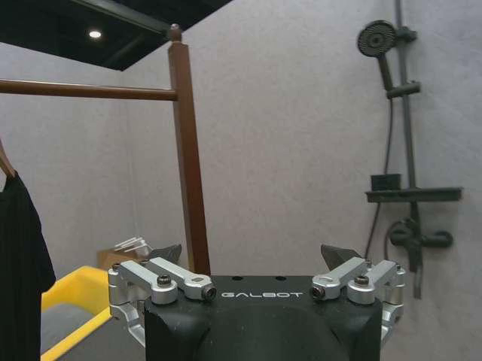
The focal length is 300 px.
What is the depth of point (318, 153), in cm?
130.7
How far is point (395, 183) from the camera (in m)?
1.02
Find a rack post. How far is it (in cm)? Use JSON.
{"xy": [179, 65], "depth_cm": 62.5}
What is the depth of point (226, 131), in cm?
167.3
